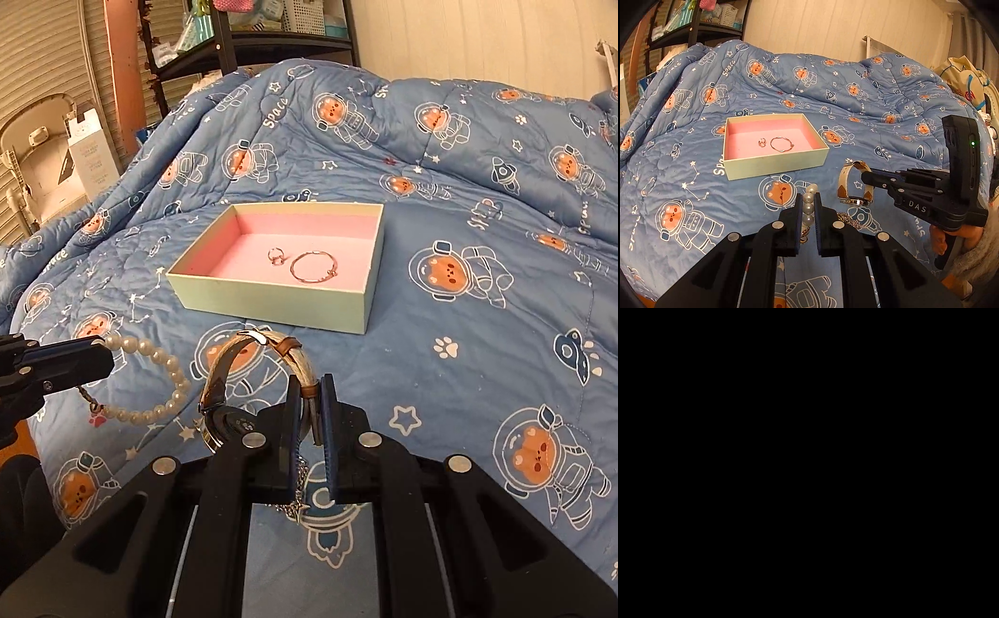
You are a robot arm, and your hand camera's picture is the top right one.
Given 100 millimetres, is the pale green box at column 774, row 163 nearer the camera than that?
no
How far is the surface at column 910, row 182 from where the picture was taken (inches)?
6.4 inches.
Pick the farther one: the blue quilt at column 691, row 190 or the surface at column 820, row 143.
Looks like the surface at column 820, row 143.
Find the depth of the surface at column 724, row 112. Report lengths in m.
It's 0.395 metres away.
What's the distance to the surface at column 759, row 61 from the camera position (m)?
Roughly 0.428 metres from the viewpoint.
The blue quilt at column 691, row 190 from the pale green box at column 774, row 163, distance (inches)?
I get 6.5 inches.
